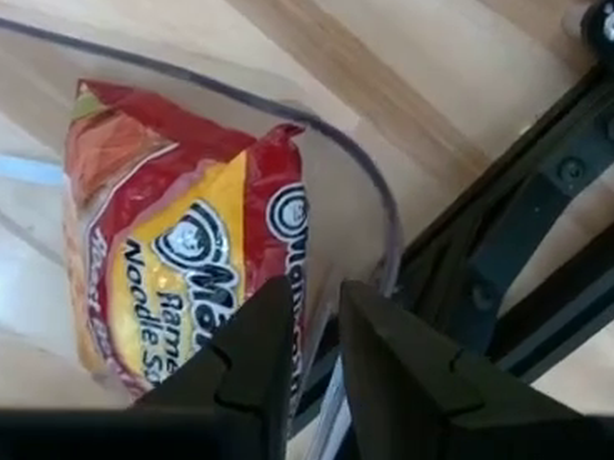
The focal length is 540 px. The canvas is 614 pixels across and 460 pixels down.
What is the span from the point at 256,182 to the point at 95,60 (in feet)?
0.343

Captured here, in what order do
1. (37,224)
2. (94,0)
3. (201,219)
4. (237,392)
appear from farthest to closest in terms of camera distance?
(37,224), (94,0), (201,219), (237,392)

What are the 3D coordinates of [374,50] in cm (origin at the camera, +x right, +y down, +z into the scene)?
(2.5, -6.6, 20.1)

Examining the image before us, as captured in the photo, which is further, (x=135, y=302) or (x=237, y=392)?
(x=135, y=302)

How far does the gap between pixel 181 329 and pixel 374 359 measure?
0.091 metres

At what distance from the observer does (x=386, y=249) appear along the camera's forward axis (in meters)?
0.233

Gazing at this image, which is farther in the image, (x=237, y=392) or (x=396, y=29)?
(x=396, y=29)

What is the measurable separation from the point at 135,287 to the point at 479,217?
12.3cm

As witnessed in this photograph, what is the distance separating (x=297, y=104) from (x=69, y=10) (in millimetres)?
92

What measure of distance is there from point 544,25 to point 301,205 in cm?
12.1

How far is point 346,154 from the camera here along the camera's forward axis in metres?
0.217

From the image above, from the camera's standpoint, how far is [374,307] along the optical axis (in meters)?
0.090

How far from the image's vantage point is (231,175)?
140 mm

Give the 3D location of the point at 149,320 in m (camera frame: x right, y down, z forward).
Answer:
(-0.048, 0.027, 0.162)

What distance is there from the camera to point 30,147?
21.2 cm

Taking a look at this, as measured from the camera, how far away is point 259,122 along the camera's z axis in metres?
0.210

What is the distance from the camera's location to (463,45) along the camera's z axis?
0.658 ft

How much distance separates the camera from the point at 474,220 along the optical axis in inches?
8.00

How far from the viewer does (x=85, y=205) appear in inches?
6.68

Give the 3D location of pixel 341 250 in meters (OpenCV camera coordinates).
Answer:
(0.014, 0.009, 0.232)

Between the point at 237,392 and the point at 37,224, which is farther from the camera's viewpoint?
the point at 37,224

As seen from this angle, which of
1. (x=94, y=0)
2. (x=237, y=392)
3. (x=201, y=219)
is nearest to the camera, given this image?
(x=237, y=392)

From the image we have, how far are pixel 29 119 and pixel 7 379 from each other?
13.4 cm
